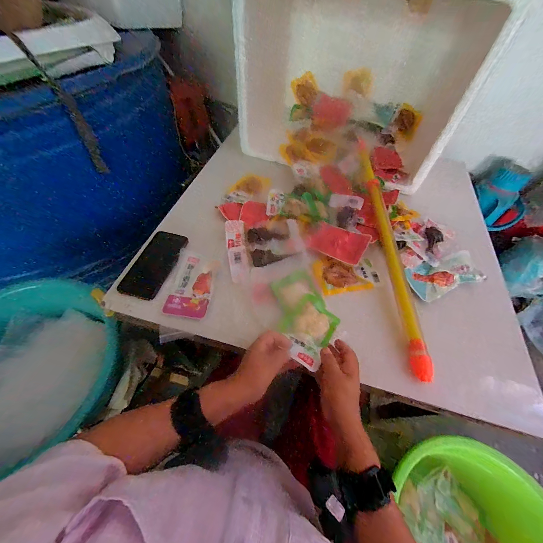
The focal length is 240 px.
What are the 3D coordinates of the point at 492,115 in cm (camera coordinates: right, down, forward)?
(84.3, -59.4, 91.5)

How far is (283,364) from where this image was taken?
1.195 feet

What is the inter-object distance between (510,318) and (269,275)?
50.8 cm

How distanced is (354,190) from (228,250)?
1.211 ft

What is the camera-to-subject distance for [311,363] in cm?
36.1

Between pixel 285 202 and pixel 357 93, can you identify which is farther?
pixel 357 93

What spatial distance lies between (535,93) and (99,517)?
57.43 inches

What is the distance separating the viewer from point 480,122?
0.94 metres

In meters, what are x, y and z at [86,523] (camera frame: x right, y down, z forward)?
(-0.144, 0.197, 0.188)

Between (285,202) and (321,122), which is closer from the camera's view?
(285,202)

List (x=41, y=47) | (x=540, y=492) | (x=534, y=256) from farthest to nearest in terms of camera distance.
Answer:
(x=534, y=256)
(x=540, y=492)
(x=41, y=47)

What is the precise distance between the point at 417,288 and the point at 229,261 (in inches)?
15.71

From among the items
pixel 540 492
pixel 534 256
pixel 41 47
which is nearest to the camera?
pixel 41 47

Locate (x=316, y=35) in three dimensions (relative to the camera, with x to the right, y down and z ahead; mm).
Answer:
(133, -706, 719)

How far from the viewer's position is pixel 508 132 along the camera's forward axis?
89.5cm

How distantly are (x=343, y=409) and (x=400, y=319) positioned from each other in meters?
0.21

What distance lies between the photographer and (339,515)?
0.27 meters

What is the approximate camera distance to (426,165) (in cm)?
59.8

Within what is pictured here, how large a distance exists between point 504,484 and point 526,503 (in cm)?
4.6

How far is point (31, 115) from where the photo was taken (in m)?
0.51

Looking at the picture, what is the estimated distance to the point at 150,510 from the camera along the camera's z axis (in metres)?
0.20

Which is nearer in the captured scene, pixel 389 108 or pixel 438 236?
pixel 438 236

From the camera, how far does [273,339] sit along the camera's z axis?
37.1cm
